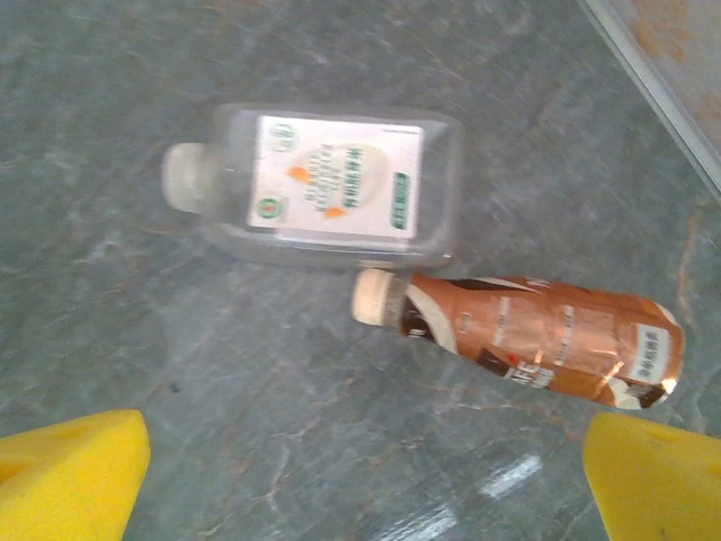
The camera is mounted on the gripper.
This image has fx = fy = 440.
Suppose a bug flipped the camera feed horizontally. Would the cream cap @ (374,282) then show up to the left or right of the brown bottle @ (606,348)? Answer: right
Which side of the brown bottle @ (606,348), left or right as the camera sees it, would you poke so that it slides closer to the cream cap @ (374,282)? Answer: right
